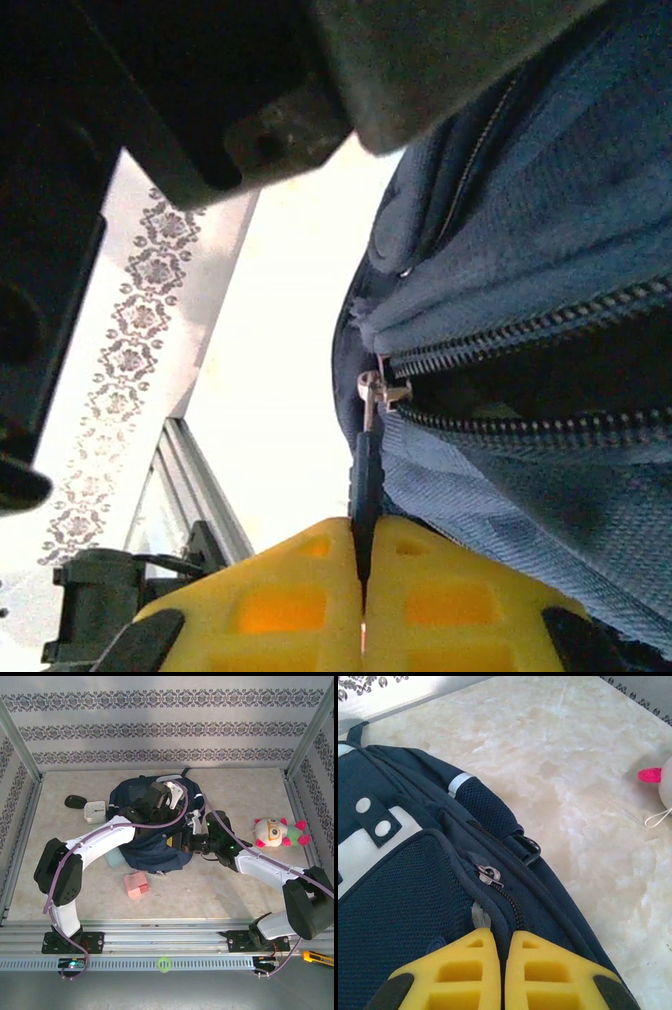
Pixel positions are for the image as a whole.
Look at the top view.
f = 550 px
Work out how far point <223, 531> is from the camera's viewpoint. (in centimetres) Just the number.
52
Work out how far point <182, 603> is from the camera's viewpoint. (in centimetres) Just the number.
7
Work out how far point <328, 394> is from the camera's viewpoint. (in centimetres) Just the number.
42
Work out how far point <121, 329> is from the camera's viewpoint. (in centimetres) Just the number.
69
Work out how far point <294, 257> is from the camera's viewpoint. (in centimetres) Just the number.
52
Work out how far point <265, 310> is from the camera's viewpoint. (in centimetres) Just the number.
56
